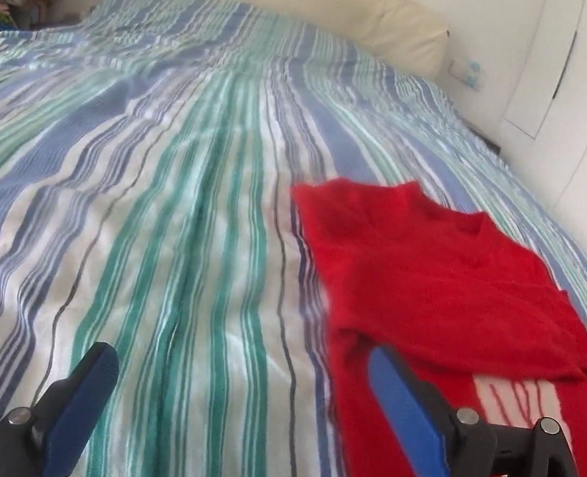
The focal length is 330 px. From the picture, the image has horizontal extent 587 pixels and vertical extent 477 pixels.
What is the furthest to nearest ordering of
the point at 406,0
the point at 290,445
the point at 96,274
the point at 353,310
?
the point at 406,0 > the point at 353,310 > the point at 96,274 > the point at 290,445

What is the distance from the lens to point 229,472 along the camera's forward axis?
4.12 inches

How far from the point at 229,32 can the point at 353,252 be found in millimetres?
1239

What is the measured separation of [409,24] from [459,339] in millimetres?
1708

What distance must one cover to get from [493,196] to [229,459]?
610mm

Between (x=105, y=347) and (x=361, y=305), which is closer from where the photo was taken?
(x=105, y=347)

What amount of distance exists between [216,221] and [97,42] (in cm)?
87.8

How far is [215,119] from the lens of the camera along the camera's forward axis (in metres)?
0.387

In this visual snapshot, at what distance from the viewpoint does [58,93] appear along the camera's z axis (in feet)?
1.109

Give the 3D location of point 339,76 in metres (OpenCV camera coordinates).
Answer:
(0.186, -0.587, 1.107)

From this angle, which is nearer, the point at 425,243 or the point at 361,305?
the point at 361,305

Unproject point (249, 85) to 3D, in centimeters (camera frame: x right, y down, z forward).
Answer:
(-7.6, -29.1, 57.9)

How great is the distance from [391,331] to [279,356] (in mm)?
71

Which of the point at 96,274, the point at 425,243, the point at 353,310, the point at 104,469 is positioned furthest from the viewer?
the point at 425,243

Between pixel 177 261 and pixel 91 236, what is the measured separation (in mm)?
56

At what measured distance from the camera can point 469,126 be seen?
1.592 m

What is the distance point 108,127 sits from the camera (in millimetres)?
288

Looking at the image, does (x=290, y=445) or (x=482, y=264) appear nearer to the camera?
(x=290, y=445)

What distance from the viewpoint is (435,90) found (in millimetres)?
1390

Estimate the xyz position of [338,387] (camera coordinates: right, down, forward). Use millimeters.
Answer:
(24, 73, 152)

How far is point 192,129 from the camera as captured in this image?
344 mm

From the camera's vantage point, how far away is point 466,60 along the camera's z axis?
5.225ft

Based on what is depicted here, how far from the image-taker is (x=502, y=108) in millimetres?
1760
